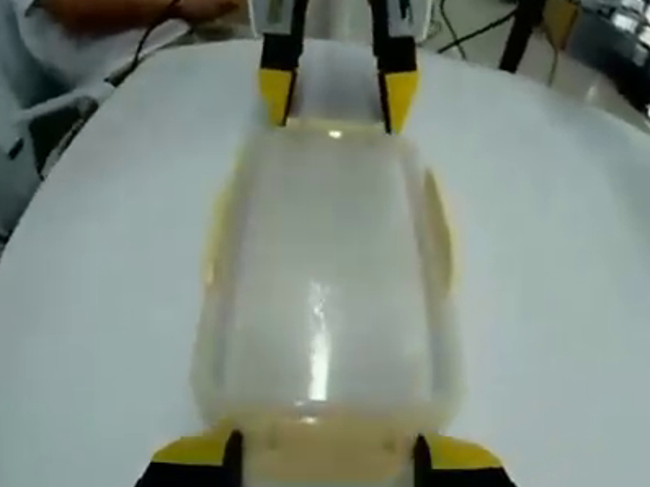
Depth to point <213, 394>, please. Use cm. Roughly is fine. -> approximately 12 cm
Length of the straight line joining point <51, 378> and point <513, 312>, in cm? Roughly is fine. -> approximately 23 cm
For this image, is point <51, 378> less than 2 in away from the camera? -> no
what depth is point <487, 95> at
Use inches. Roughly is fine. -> approximately 11 in
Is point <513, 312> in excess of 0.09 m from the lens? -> yes
